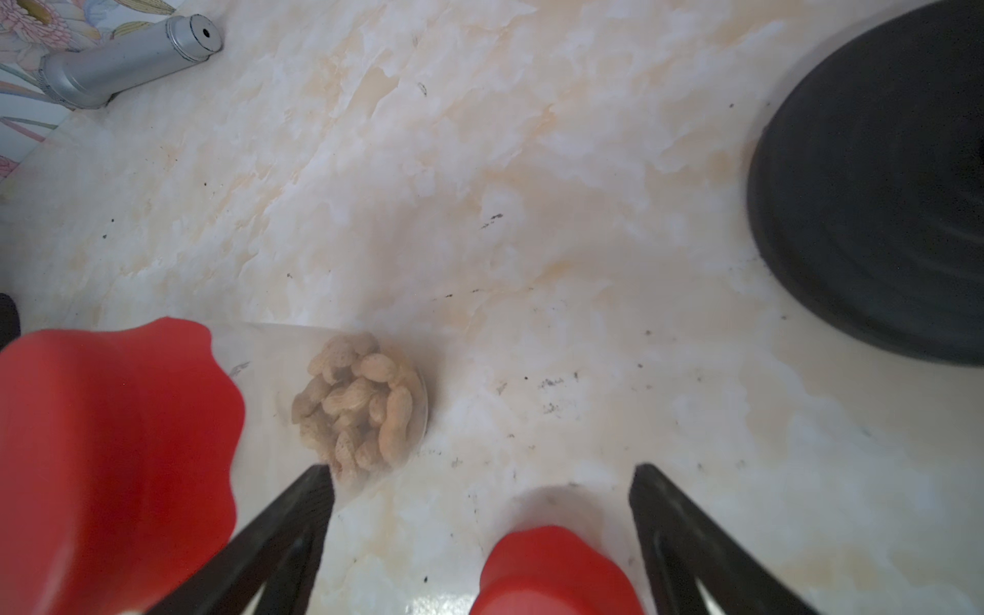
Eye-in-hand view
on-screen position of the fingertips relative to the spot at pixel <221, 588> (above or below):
above
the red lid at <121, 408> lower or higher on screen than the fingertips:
higher
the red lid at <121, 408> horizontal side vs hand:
left
